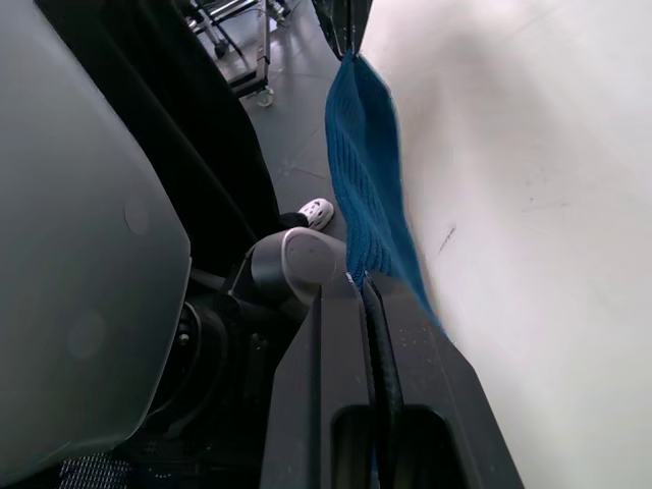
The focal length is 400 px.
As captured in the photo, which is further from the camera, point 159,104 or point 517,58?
point 159,104

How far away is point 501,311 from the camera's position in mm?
172

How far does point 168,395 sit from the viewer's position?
237 millimetres

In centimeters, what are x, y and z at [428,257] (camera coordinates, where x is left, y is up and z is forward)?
(-5.3, -0.7, 20.2)

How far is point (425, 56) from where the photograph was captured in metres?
0.29

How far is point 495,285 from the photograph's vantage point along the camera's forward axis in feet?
0.59

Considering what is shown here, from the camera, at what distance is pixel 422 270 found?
200 millimetres

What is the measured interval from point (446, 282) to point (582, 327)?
0.06 m

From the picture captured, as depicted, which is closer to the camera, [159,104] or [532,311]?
[532,311]

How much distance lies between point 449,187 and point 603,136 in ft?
0.25

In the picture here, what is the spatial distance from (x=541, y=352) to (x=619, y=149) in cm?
10.8

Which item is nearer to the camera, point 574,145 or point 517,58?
point 574,145

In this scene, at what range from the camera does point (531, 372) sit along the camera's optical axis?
6.11 inches

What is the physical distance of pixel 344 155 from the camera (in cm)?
14.7

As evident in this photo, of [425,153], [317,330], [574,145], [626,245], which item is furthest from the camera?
[425,153]

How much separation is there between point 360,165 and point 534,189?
102mm

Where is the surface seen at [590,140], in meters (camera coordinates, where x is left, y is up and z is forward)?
(-0.133, 0.052, 0.195)

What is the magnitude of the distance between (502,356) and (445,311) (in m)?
0.03

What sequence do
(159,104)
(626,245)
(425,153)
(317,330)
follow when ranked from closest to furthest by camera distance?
(317,330)
(626,245)
(425,153)
(159,104)

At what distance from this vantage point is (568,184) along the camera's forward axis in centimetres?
18.8

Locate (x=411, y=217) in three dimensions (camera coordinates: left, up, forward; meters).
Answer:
(-0.048, 0.015, 0.219)

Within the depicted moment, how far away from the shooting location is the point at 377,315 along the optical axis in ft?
0.24

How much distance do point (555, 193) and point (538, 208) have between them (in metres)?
0.01
